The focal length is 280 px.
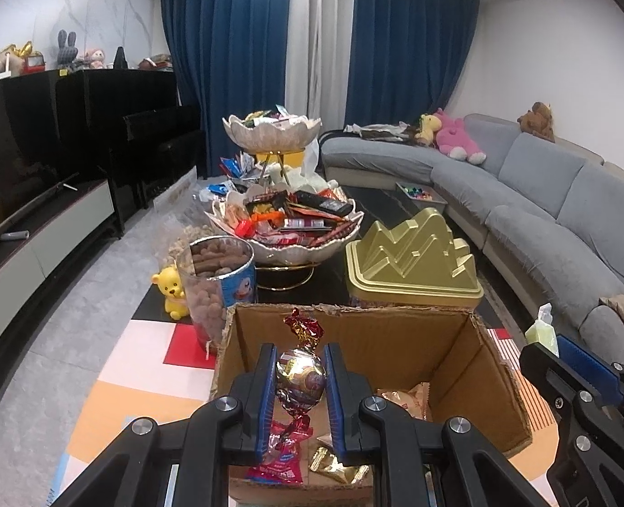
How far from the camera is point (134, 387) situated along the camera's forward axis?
28.9cm

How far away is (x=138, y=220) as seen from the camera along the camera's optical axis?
1665 mm

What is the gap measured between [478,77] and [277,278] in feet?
9.936

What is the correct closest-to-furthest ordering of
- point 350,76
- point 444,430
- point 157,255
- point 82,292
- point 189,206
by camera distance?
point 444,430
point 157,255
point 189,206
point 82,292
point 350,76

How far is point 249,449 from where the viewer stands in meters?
0.060

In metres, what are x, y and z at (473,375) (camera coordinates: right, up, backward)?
(0.162, -0.116, -0.223)

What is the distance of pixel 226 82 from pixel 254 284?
2.454 meters

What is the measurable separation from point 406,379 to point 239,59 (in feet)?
8.600

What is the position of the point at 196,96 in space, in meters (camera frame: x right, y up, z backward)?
(-1.038, 1.486, -2.142)

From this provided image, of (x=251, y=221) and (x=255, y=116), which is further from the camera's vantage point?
(x=255, y=116)

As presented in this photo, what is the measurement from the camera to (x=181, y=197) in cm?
48.6

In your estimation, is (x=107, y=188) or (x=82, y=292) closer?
(x=82, y=292)

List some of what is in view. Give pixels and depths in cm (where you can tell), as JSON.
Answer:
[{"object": "gold mountain-shaped tin", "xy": [412, 262], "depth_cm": 34.9}, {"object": "clear nut tub", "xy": [222, 285]}, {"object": "grey sofa", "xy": [576, 217]}, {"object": "TV cabinet", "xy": [22, 253]}, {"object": "open cardboard box", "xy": [476, 362], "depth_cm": 22.3}, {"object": "round foil-wrapped candy", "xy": [302, 377], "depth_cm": 10.1}]

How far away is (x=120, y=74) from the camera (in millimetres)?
1265

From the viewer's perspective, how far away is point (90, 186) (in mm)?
1156

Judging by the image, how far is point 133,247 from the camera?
136.4 cm

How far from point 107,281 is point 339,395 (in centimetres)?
142.6

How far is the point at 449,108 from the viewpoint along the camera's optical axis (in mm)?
2327
